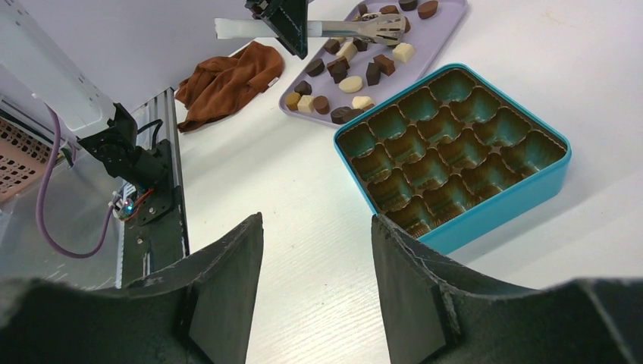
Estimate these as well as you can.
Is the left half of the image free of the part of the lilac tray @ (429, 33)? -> yes
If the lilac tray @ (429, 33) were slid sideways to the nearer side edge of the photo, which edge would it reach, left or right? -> right
